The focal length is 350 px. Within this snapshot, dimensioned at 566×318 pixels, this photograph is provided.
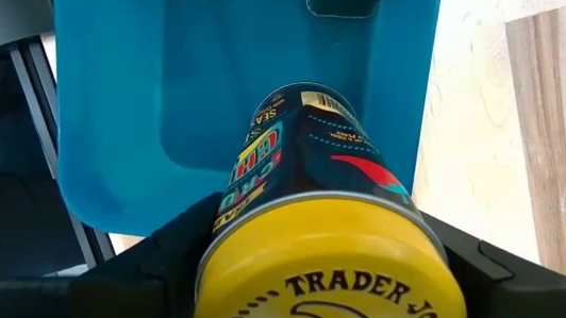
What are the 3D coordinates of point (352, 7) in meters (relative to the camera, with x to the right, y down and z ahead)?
(0.029, -0.063, 0.144)

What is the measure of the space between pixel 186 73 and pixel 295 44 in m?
0.06

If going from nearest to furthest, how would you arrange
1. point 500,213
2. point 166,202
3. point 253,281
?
point 253,281
point 166,202
point 500,213

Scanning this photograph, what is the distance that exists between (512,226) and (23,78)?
10.73 inches

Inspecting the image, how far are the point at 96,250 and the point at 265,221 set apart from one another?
189mm

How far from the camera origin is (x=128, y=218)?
0.437 ft

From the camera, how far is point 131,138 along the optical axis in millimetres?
161

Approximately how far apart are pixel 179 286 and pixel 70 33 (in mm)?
100

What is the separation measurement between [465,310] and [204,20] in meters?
0.16

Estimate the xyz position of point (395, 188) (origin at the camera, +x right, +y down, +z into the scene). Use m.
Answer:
(0.023, 0.006, 0.072)

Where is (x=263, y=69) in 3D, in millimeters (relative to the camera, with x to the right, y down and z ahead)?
(-10, -45, 174)

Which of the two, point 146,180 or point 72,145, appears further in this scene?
point 146,180

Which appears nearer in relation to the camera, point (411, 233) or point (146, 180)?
point (411, 233)

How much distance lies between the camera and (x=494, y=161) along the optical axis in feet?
0.57

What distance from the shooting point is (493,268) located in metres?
0.06

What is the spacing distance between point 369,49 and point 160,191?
12.3cm

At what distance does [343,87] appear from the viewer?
17.2cm

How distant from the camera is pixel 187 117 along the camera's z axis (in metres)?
0.18

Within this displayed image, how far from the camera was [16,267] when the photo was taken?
0.42 meters

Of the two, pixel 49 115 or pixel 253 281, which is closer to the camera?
pixel 253 281

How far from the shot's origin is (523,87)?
166 millimetres

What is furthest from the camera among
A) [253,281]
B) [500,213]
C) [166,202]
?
[500,213]

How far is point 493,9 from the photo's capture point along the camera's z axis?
16.0 centimetres
